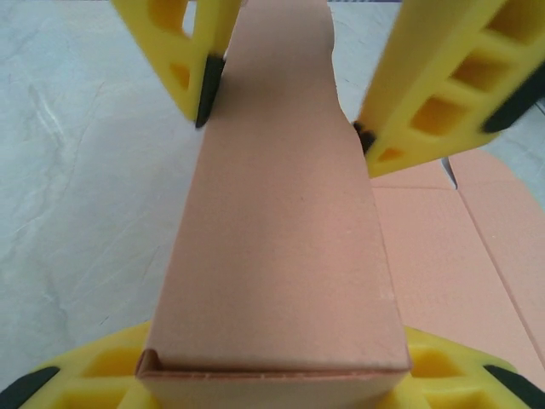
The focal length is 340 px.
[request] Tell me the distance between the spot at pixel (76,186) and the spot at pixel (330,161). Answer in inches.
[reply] 8.2 inches
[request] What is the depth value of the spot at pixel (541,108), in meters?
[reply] 0.276 meters
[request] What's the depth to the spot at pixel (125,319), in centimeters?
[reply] 16.3 centimeters
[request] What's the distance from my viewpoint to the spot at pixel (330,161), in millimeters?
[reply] 76 millimeters
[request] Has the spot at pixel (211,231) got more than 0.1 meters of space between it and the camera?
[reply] nope
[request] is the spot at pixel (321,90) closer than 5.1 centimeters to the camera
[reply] nope
